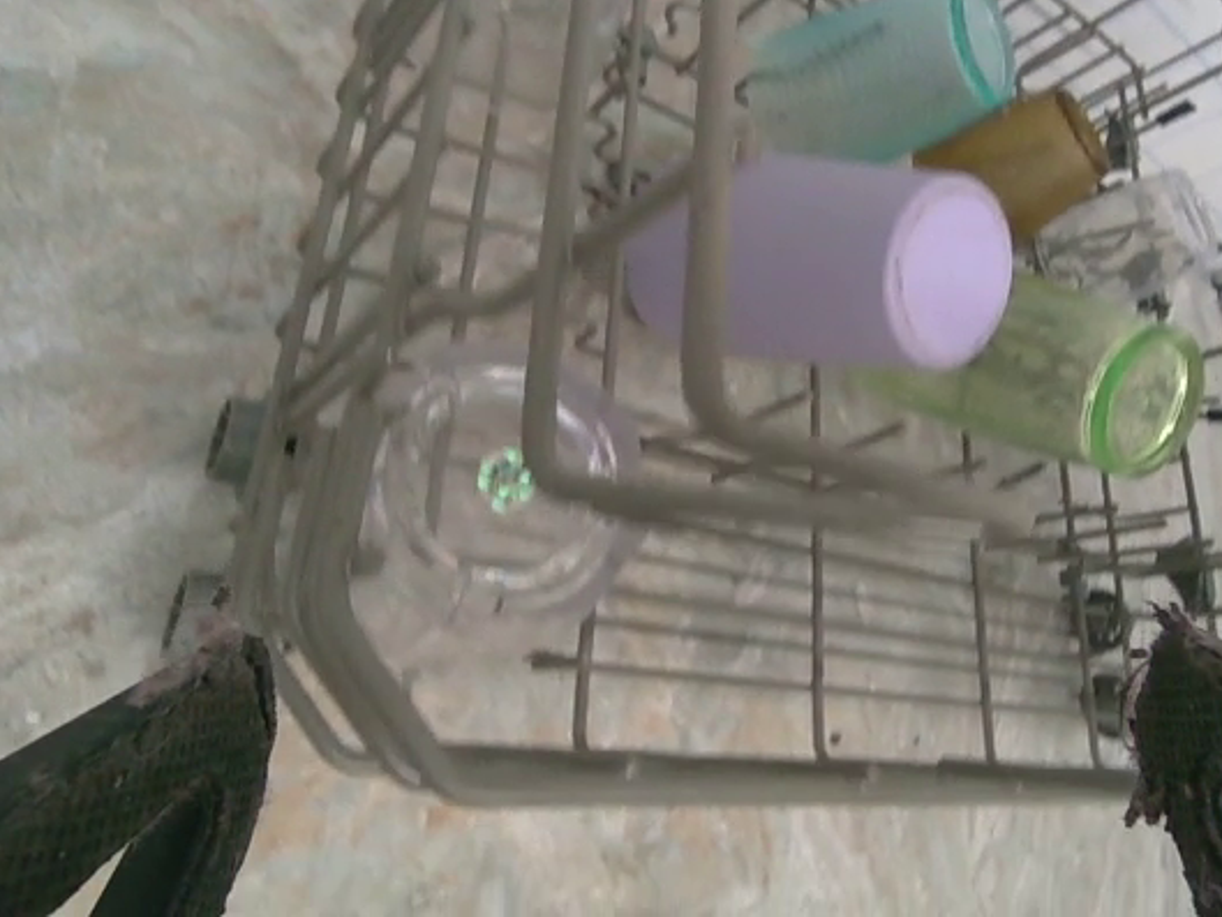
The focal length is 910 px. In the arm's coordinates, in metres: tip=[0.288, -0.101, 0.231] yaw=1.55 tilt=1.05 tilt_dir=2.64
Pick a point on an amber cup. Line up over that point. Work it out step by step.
Amber cup: at (1019, 155)
Spot straight below the gripper: (216, 722)
Offset right in the image ≈ 0.292 m
Offset up in the image ≈ 0.262 m
Image right, in the arm's axes = (cos(yaw), sin(yaw)) = (cos(1.55), sin(1.55)) = (0.021, 1.000)
Image up, in the arm's axes = (-sin(yaw), cos(yaw)) = (-1.000, 0.021)
Move = offset right × image right + offset up × image up = 0.292 × (0.021, 1.000) + 0.262 × (-1.000, 0.021) = (-0.256, 0.298) m
Target = tip + move = (0.288, -0.101) + (-0.256, 0.298) = (0.032, 0.197) m
Distance to move = √((-0.256)² + 0.298²) = 0.393 m
Lined up before moving (within 0.02 m)? 0.393 ≥ 0.02, so no
